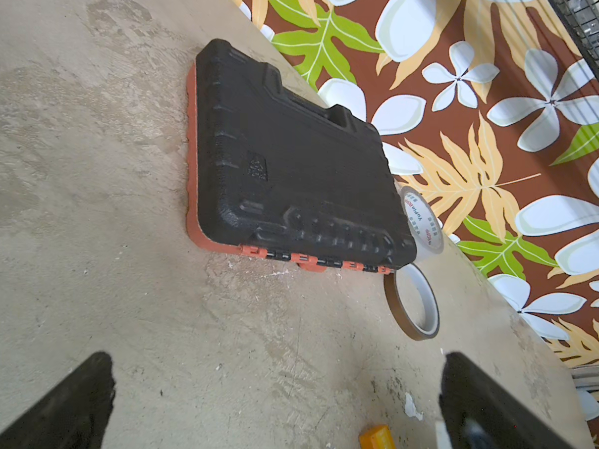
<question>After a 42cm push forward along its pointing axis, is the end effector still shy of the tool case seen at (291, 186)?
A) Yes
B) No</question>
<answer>B</answer>
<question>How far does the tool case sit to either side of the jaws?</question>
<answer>right 1.4cm</answer>
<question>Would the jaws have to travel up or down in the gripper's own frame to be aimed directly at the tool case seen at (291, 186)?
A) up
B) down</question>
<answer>B</answer>
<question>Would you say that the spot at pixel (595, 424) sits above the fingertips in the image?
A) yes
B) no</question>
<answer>B</answer>
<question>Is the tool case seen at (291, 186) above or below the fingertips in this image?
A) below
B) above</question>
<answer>B</answer>
